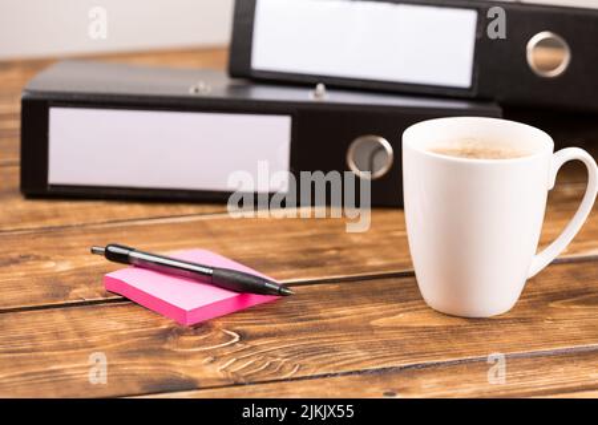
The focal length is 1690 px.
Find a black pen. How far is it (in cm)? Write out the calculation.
Pixel: (193, 270)
Edges: (92, 249), (291, 294)
Span in the image = sqrt((291 - 92)^2 + (294 - 249)^2) = 204 px
Physical span ≈ 12.4 cm
Distance = focal length * physical span / span in the image = 1690 * 12.4 / 204 = 102.7 cm
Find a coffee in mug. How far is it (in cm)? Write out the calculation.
Pixel: (477, 149)
Edges: (431, 148), (528, 152)
Span in the image = sqrt((528 - 431)^2 + (152 - 148)^2) = 97 px
Physical span ≈ 5.8 cm
Distance = focal length * physical span / span in the image = 1690 * 5.8 / 97 = 101.1 cm
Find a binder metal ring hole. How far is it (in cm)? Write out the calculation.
Pixel: (370, 157)
Edges: (347, 157), (394, 156)
Span in the image = sqrt((394 - 347)^2 + (157 - 156)^2) = 47 px
Physical span ≈ 3.3 cm
Distance = focal length * physical span / span in the image = 1690 * 3.3 / 47 = 118.7 cm
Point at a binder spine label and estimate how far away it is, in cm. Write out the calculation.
Pixel: (165, 148)
Edges: (51, 148), (290, 148)
Span in the image = 290 - 51 = 239 px
Physical span ≈ 16.6 cm
Distance = focal length * physical span / span in the image = 1690 * 16.6 / 239 = 117.4 cm
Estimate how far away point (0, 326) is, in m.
0.99
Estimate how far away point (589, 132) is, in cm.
127.6
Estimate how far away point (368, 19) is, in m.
1.20
